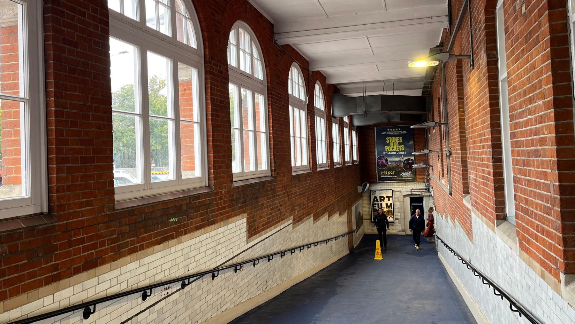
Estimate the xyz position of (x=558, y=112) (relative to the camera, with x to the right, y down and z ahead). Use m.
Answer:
(1.33, -0.25, 2.10)

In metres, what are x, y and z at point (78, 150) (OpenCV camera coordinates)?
(-1.48, -0.08, 3.07)

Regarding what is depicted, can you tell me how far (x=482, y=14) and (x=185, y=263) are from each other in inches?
145

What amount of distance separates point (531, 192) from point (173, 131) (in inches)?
127

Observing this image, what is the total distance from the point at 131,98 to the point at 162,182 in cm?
83

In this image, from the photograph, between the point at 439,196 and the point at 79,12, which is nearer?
the point at 79,12

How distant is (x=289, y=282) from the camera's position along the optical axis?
7613 millimetres

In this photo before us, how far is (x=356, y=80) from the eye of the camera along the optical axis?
11972 millimetres

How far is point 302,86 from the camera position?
967 centimetres

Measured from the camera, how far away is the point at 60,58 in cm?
294

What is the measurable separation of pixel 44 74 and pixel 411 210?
18508 millimetres

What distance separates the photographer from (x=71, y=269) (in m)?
2.94

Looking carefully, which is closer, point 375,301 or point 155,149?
point 155,149

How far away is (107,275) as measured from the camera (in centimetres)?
330

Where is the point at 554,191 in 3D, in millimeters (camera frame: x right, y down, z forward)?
(1364, 152, 2179)

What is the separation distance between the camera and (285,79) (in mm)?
8102

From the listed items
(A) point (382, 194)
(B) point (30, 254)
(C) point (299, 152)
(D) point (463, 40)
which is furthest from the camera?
(A) point (382, 194)

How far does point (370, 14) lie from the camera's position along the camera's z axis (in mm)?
6798

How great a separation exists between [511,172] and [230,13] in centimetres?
384

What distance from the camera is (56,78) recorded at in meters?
2.89

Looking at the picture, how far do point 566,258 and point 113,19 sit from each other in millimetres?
3597

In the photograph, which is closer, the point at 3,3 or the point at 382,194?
the point at 3,3

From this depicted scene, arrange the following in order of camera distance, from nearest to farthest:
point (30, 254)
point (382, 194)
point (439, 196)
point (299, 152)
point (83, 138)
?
point (30, 254), point (83, 138), point (299, 152), point (439, 196), point (382, 194)
